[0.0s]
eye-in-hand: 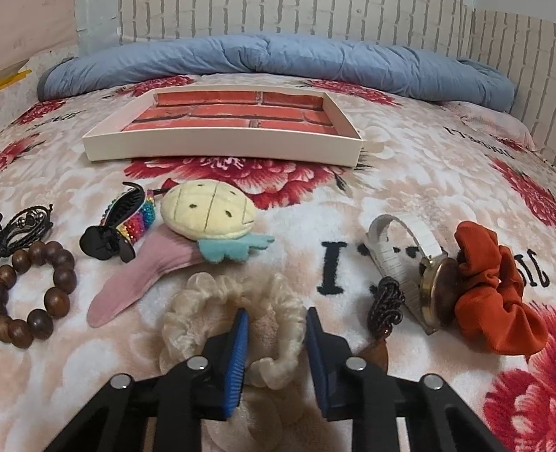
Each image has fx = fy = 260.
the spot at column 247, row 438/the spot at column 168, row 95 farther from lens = The spot at column 168, row 95
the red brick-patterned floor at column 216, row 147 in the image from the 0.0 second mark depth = 26 cm
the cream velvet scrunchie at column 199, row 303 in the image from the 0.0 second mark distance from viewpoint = 11 cm
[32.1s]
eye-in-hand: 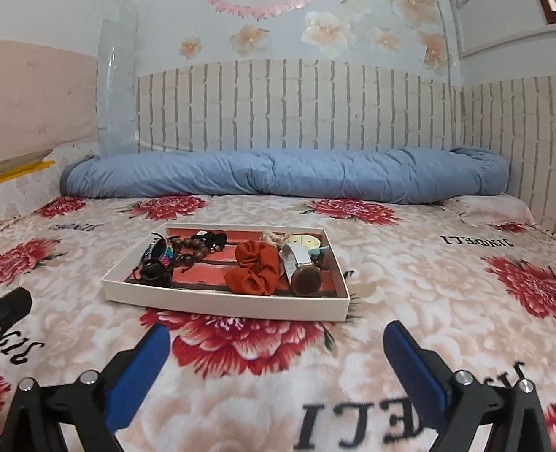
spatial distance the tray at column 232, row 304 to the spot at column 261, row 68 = 123 cm
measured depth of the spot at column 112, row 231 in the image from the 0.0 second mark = 15 cm
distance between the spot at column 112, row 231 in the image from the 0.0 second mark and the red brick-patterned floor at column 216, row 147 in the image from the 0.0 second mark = 15 cm
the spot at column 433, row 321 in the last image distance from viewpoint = 28 cm
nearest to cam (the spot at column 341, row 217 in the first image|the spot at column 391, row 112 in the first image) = The spot at column 341, row 217 in the first image
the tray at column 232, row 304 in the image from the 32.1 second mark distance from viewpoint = 29 cm
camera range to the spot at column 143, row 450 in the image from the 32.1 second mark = 12 cm
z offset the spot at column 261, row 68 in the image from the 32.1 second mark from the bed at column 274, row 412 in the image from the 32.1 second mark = 96 cm
